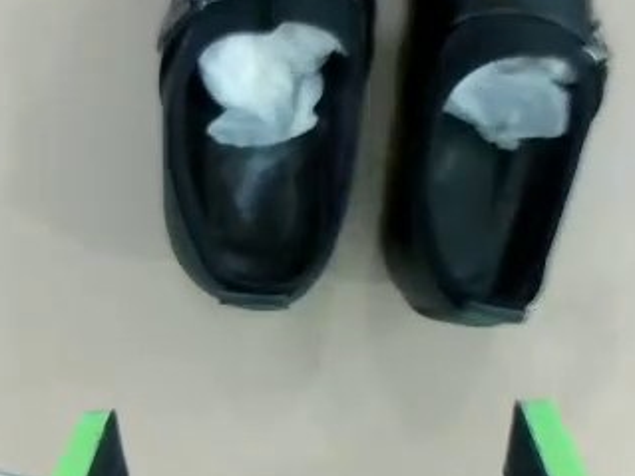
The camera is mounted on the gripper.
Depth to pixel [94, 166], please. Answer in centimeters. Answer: about 33 centimeters
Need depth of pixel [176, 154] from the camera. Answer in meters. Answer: about 0.26 meters
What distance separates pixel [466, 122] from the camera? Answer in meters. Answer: about 0.31 meters
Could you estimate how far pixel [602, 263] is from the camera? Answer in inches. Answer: about 15 inches
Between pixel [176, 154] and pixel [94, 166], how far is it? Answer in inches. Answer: about 4 inches
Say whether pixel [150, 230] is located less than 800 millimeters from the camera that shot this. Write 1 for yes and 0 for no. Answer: 1
